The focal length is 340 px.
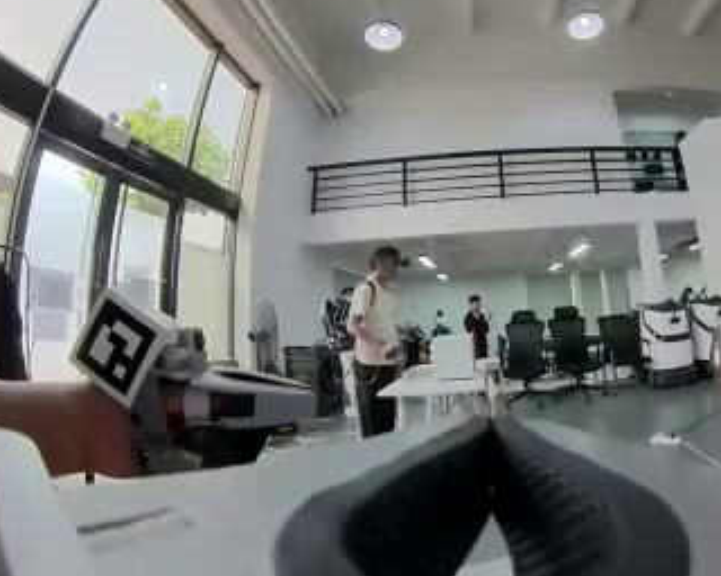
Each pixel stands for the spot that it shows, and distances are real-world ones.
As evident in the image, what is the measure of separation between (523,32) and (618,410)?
639.2 centimetres

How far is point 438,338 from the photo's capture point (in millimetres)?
2192

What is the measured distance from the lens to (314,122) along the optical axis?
19.010ft

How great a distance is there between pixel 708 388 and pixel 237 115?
23.512ft

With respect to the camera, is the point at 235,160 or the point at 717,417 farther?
the point at 235,160

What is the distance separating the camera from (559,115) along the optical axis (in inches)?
175.34

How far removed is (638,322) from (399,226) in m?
3.751

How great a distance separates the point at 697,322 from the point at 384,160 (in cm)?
535.8

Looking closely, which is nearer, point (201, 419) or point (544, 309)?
point (201, 419)

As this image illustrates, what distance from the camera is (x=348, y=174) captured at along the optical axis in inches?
221.82

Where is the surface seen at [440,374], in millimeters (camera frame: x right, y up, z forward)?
(485, -564, 2130)

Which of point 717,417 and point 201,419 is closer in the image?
point 201,419

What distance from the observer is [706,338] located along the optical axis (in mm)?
2843

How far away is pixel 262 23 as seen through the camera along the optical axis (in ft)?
12.503

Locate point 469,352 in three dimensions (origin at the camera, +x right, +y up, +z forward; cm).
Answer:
(67.2, -42.4, 209.0)

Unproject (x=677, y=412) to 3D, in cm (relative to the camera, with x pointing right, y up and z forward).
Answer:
(287.7, -136.0, 223.6)

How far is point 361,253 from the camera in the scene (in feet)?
20.349

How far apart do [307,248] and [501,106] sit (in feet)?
13.067

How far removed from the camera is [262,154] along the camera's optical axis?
4.637m

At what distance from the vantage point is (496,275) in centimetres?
684.3

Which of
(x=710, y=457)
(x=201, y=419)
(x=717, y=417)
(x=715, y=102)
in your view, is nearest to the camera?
(x=201, y=419)

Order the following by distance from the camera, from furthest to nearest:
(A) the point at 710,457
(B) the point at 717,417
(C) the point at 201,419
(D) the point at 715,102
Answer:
(D) the point at 715,102 → (B) the point at 717,417 → (A) the point at 710,457 → (C) the point at 201,419

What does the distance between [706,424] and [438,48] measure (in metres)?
6.800
